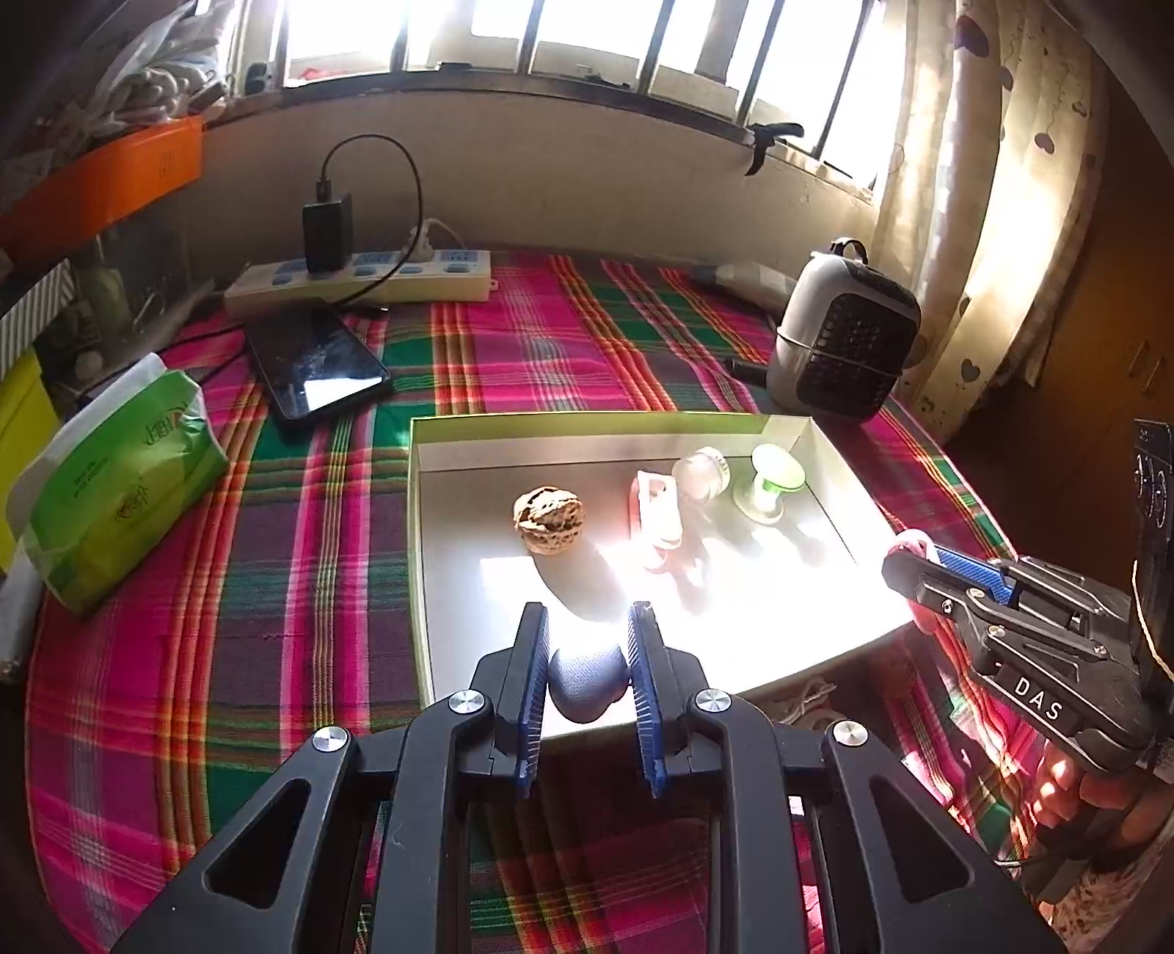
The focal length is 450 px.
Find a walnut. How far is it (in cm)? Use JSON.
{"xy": [548, 514], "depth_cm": 18.6}
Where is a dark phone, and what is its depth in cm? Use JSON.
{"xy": [315, 372], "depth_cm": 24.6}
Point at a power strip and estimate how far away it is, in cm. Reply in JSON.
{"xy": [458, 273], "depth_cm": 34.1}
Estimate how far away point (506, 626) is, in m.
0.176
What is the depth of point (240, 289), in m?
0.286
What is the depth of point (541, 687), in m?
0.092
